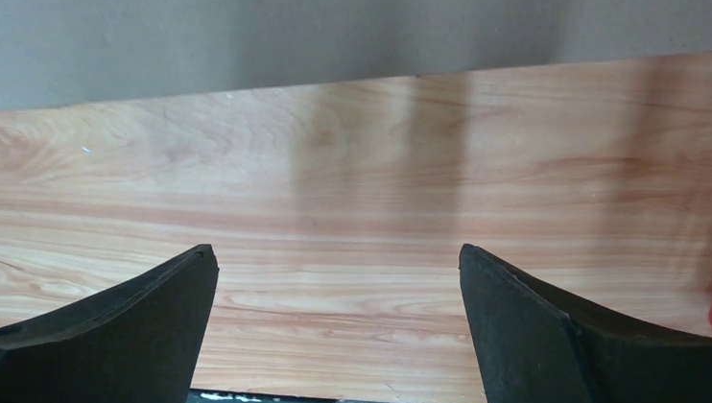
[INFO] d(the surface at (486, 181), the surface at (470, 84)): 0.047 m
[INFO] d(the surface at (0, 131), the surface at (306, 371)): 0.211 m
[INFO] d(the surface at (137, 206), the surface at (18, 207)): 0.068 m
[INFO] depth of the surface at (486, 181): 0.200 m
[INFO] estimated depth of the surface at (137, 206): 0.211 m
